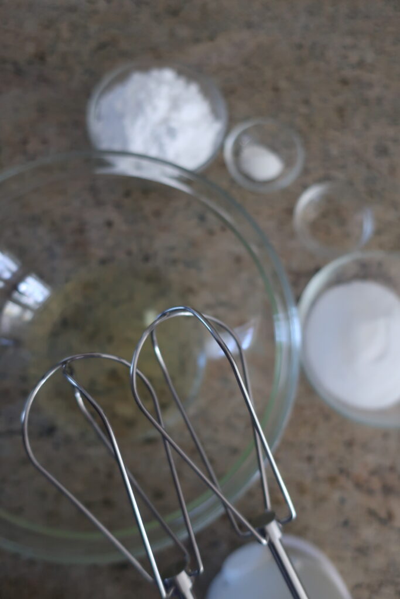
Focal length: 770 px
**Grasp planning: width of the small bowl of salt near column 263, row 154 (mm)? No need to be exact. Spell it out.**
Sixty-one millimetres

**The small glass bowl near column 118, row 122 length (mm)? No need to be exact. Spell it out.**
One hundred one millimetres

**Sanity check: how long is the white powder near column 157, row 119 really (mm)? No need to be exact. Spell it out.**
Eighty-eight millimetres

